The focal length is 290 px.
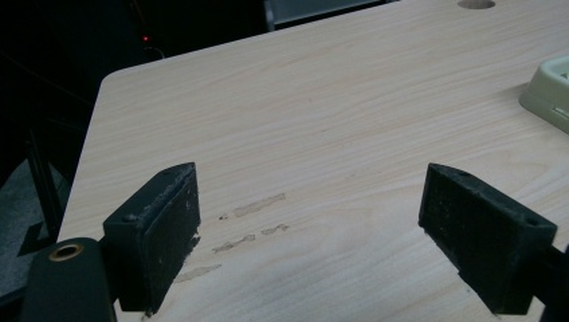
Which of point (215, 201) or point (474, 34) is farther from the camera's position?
point (474, 34)

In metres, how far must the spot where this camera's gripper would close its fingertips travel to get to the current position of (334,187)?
0.112

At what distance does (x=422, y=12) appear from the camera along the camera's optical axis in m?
0.419

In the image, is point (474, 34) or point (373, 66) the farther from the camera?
point (474, 34)

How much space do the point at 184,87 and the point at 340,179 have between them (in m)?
0.232

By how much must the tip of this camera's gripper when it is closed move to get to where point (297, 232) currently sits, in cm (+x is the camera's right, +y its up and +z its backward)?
(-0.1, -4.1, -8.4)

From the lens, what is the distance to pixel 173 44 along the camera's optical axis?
1320 mm

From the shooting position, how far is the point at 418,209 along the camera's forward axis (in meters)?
0.199

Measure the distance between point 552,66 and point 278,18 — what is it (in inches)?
47.50

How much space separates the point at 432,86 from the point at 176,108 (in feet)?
0.895

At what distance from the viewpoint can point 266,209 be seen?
0.702ft

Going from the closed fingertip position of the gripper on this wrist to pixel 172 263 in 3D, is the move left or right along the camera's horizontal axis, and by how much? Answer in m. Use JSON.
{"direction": "left", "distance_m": 0.039}

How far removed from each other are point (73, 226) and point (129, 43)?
3.301ft

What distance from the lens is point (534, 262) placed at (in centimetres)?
6.7

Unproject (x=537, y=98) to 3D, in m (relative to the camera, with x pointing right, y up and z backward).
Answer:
(0.214, 0.053, -0.245)

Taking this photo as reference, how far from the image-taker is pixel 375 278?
0.170 metres

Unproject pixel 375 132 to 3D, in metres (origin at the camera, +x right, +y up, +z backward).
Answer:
(0.080, 0.026, -0.257)

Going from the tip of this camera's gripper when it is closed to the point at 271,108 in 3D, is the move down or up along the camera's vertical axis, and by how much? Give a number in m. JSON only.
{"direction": "up", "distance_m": 0.063}

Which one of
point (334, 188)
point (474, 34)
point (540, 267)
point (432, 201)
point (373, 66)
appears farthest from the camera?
point (474, 34)

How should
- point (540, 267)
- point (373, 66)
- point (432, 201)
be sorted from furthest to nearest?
point (373, 66) > point (432, 201) > point (540, 267)

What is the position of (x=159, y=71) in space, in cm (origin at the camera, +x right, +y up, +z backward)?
(-17.0, 12.1, -39.2)

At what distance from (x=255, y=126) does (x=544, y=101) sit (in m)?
0.248

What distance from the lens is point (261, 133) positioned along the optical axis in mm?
276

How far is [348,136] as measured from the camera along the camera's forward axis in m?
0.258

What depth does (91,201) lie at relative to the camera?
0.787 feet
